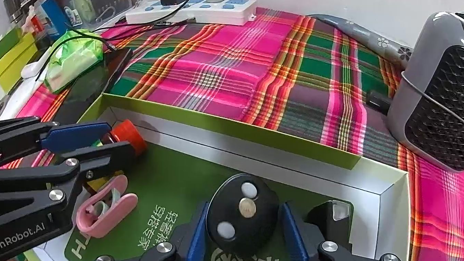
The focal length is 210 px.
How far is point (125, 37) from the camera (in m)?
0.28
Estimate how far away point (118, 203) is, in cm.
11.3
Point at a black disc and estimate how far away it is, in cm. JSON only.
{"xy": [239, 234], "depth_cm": 10.3}
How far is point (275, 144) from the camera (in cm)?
12.7
